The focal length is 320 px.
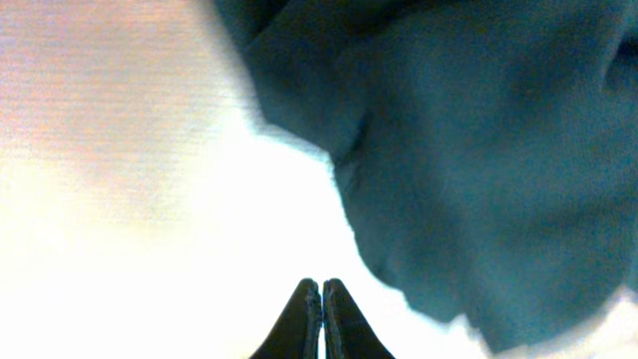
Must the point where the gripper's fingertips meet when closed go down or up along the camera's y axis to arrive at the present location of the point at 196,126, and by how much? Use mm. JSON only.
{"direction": "up", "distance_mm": 59}

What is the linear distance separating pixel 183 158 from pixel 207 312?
0.12 metres

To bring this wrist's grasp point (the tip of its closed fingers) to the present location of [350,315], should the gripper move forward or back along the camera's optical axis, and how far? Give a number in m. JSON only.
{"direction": "back", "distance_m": 0.027}

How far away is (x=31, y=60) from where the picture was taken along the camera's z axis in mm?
142

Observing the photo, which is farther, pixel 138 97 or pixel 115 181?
pixel 115 181

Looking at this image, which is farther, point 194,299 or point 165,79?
point 194,299

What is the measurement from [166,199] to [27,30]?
0.306 feet

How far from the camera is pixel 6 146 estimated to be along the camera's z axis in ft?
0.54

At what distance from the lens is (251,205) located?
175 mm

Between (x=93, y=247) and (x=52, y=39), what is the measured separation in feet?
0.39

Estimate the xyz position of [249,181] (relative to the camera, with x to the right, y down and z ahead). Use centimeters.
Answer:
(-3.7, 0.1, 16.7)

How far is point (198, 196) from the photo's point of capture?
17.3 cm

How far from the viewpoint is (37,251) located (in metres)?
0.20

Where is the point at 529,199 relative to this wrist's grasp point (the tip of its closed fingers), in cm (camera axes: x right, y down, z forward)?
(8.9, -2.5, 4.0)

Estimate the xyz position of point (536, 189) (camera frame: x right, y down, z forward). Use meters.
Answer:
(0.089, 0.004, 0.133)

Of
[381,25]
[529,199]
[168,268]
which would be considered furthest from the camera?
[168,268]

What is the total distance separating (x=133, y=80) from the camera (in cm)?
14.5

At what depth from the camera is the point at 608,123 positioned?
0.12 metres

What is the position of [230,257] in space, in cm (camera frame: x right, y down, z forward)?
(-5.4, 4.7, 19.4)

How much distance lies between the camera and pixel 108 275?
0.21 m

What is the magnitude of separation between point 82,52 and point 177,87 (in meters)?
0.04

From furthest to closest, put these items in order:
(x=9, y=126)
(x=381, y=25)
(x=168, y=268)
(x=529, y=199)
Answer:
(x=168, y=268) > (x=9, y=126) > (x=529, y=199) > (x=381, y=25)

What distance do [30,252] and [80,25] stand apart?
151 millimetres

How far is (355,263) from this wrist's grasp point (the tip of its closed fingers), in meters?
0.10

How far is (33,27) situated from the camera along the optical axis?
13.5 cm
